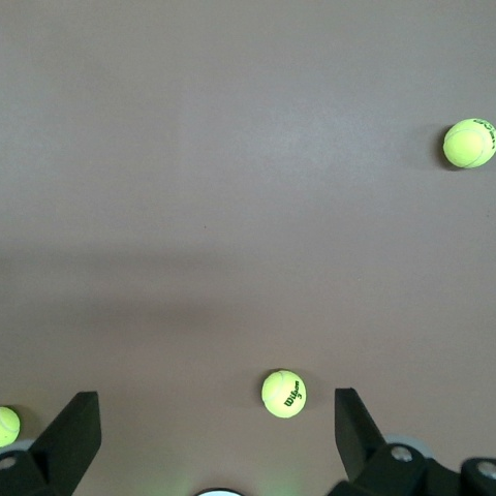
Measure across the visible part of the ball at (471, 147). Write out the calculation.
Physical size ≈ 6.5 cm
Opposite edges: (471, 119), (471, 167)
Size in pixels = 167 - 119 = 48 px
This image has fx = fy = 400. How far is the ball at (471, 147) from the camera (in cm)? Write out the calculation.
Distance = focal length × physical size / size in pixels = 400 × 6.5 / 48 = 54.2 cm
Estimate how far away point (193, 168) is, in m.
0.597
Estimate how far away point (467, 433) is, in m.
0.667
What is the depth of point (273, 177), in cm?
59.9
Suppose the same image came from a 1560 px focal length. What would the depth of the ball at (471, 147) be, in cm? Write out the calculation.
Distance = focal length × physical size / size in pixels = 1560 × 6.5 / 48 = 211.2 cm
